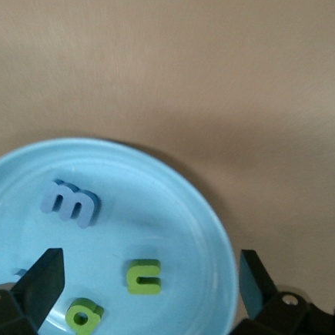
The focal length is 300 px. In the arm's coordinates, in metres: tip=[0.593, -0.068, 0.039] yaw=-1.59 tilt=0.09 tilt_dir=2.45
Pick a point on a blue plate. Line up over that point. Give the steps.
Blue plate: at (153, 196)
Going straight down, the gripper lands at: (159, 231)
Gap right in the picture: about -0.003 m
Gap up in the picture: about 0.026 m
Picture right, in the arm's axes = (cos(yaw), sin(yaw)) = (cos(-1.59), sin(-1.59)) = (-0.019, -1.000)
Picture up, in the arm's axes = (-sin(yaw), cos(yaw)) = (1.000, -0.019)
Move = gap right * picture right + gap up * picture up = -0.003 * (-0.019, -1.000) + 0.026 * (1.000, -0.019) = (0.026, 0.003) m
Target = tip + move = (0.593, -0.068) + (0.026, 0.003) = (0.619, -0.065) m
Distance to move = sqrt(0.026^2 + 0.003^2) = 0.026 m
Lined up to begin with (within 0.02 m)? 0.026 >= 0.02, so no
